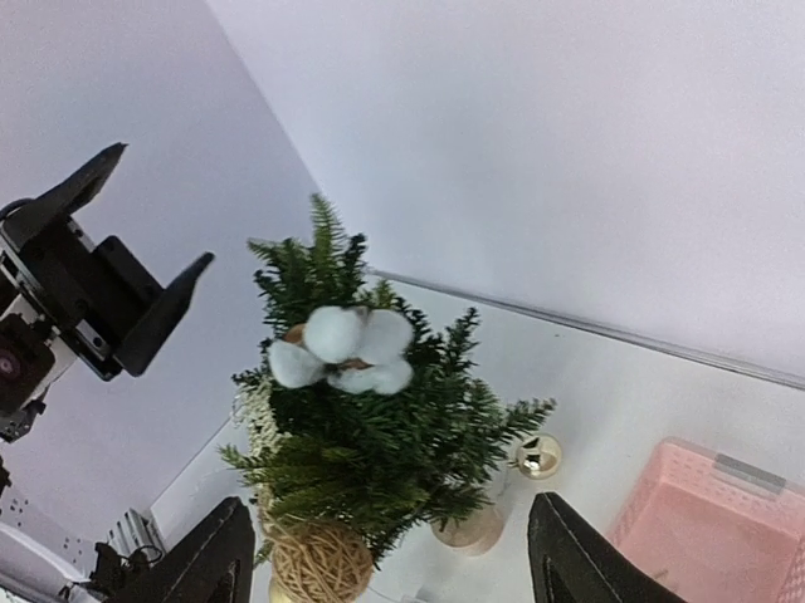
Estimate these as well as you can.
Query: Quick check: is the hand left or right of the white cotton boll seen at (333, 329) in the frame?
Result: right
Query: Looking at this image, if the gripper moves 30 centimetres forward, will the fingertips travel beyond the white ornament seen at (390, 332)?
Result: yep
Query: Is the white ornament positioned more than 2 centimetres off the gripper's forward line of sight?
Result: yep
